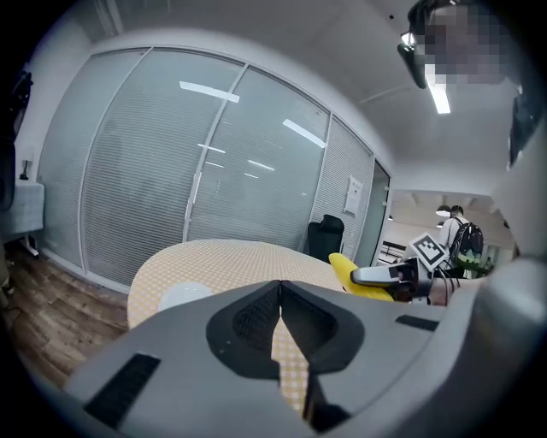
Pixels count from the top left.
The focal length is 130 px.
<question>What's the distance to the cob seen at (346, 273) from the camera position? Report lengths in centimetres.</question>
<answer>19.8 cm.</answer>
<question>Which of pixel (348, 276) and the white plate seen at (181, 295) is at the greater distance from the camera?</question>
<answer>I think the white plate seen at (181, 295).</answer>
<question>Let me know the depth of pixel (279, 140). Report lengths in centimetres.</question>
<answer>104.2 cm from the camera.</answer>
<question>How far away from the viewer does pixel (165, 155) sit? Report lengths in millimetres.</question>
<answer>Around 705 mm.</answer>
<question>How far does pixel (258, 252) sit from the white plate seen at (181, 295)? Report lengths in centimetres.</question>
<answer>It's about 54.2 cm.</answer>
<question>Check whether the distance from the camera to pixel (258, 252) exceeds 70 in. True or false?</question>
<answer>False</answer>
